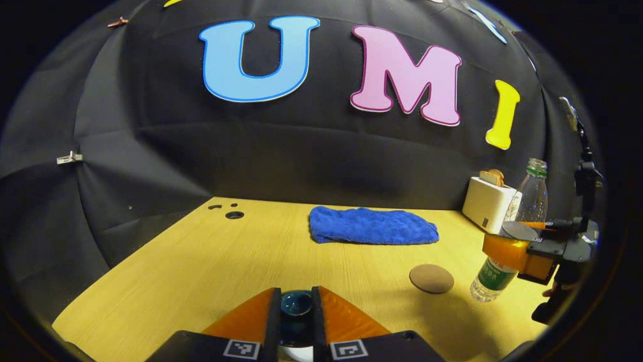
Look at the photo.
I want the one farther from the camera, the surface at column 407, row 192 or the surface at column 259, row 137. The surface at column 407, row 192
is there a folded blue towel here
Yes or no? Yes
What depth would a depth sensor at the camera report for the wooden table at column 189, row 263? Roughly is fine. Around 29 cm
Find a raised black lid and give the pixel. I can't find the raised black lid in this picture.
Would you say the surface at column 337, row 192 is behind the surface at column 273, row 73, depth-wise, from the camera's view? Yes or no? Yes
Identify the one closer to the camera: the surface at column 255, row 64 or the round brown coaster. The round brown coaster
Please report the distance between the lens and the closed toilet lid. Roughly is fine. I can't see the closed toilet lid here.
